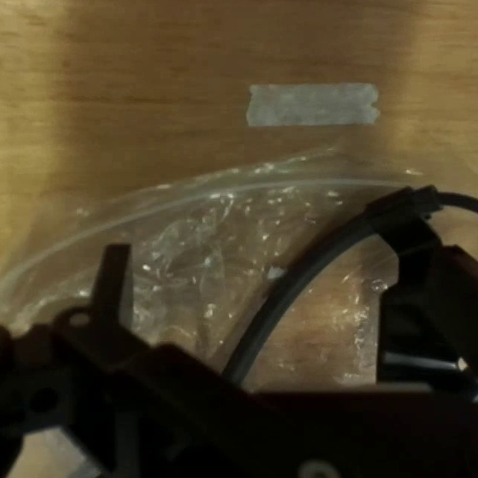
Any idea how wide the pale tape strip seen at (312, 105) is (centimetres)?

1.3 cm.

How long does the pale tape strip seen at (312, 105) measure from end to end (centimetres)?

4.0 cm.

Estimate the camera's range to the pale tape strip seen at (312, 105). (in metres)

0.169 m.

